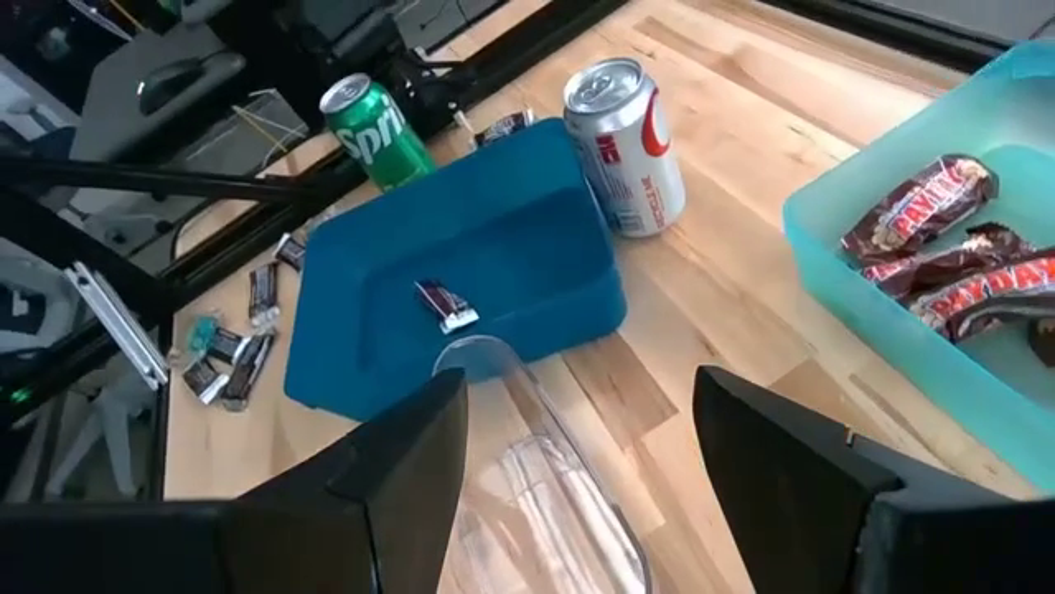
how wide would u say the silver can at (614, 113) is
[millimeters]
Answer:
approximately 59 millimeters
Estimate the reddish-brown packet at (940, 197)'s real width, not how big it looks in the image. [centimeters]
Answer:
approximately 3.6 centimeters
